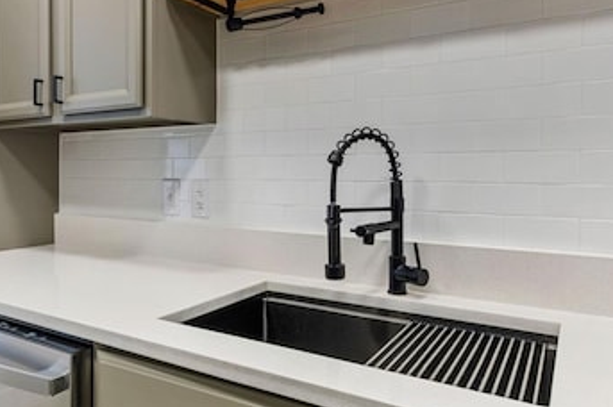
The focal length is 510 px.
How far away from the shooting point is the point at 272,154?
1.66 meters

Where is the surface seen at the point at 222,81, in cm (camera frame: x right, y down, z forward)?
(-30, -43, 174)

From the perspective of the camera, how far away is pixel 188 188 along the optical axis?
5.98ft

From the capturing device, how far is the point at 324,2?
1.55 metres

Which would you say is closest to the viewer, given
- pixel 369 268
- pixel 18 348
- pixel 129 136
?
pixel 18 348

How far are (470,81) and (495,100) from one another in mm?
83

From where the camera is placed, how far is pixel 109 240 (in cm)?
199

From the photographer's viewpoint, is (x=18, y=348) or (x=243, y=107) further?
(x=243, y=107)

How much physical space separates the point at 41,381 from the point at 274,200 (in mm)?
829

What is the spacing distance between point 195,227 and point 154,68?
22.5 inches

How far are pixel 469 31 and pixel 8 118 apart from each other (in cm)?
159

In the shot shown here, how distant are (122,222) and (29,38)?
0.75m

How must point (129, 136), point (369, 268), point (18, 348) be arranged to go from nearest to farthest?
point (18, 348) → point (369, 268) → point (129, 136)

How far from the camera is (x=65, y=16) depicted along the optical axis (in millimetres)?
1614

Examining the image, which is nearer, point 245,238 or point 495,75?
point 495,75

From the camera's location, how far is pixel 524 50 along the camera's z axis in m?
1.31

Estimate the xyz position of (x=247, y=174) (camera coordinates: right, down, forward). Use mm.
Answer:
(-202, -102, 1706)

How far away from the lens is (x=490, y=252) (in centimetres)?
135

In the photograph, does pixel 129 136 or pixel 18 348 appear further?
pixel 129 136

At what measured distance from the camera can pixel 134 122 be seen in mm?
1684

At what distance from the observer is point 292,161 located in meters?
1.63

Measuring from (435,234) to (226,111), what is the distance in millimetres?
800

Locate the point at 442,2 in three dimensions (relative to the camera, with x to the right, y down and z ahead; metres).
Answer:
(0.36, -0.55, 1.39)
